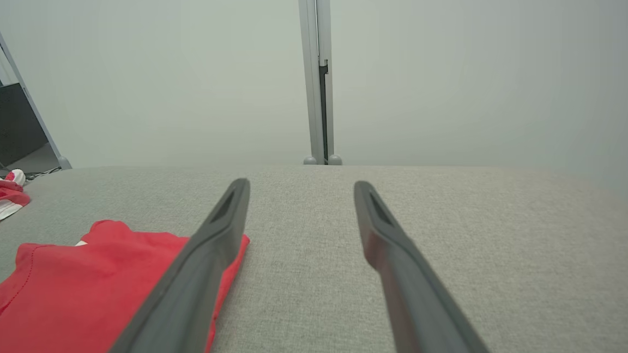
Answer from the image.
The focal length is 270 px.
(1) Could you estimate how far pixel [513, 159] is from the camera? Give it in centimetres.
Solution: 68.6
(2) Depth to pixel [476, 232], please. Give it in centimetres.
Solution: 28.6
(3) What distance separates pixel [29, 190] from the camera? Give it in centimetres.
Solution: 46.7
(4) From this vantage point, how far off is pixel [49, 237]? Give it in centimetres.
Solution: 31.8
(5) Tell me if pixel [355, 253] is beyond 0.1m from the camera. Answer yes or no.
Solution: yes
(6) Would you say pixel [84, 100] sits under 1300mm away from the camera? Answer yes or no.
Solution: yes
